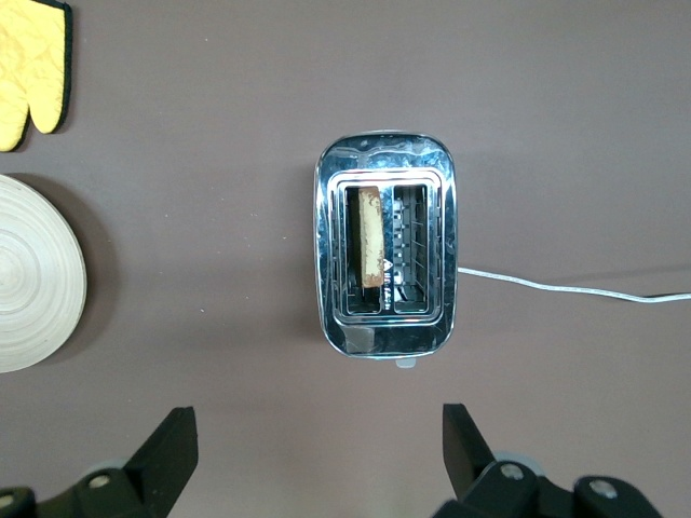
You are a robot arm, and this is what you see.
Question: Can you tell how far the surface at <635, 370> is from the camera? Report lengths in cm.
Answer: 65.0

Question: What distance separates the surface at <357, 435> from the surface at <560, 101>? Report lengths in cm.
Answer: 59.5

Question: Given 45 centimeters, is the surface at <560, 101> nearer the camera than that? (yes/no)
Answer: No

